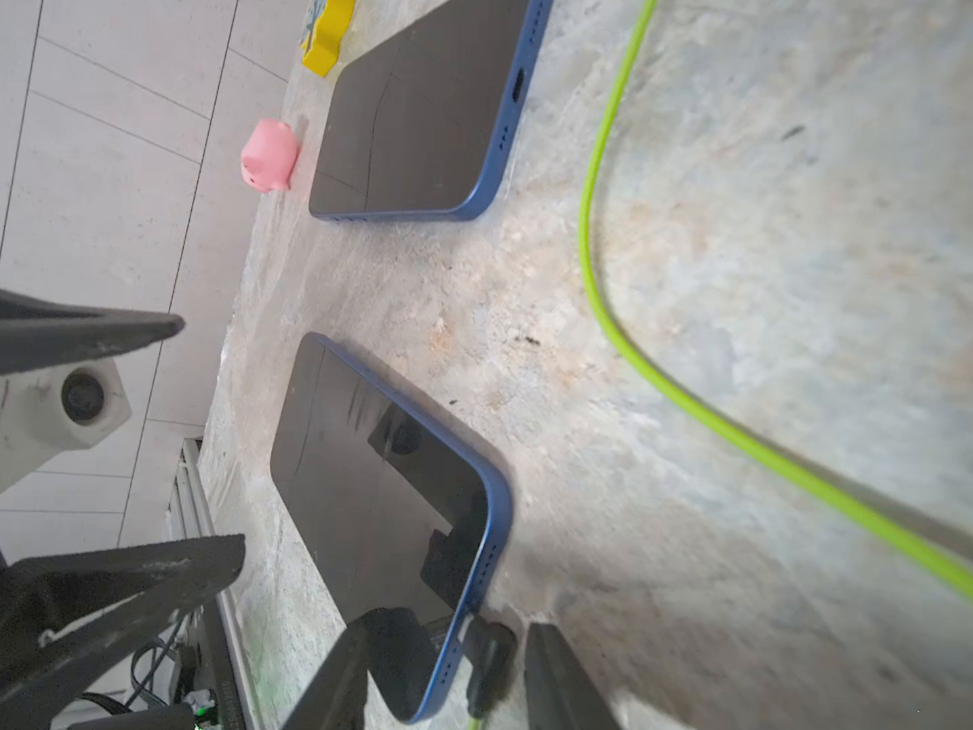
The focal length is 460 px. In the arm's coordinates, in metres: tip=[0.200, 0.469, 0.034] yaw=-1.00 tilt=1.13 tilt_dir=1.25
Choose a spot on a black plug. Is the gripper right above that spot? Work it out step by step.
Black plug: pixel (491, 641)
Spot straight below the gripper: (499, 638)
Error right in the image ≈ -0.002 m
Error up in the image ≈ 0.000 m
Image right, in the arm's axes = (cos(yaw), sin(yaw)) = (cos(-1.00), sin(-1.00)) = (0.540, -0.841)
Image up, in the arm's axes = (-sin(yaw), cos(yaw)) = (0.841, 0.540)
Move = error right × image right + error up × image up = -0.002 × (0.540, -0.841) + 0.000 × (0.841, 0.540) = (-0.001, 0.002) m
Target = tip + move = (0.200, 0.469) + (-0.001, 0.002) = (0.199, 0.471) m
Length of the move = √((-0.001)² + 0.002²) = 0.002 m
Lined up (within 0.02 m)? 0.002 < 0.02, so yes
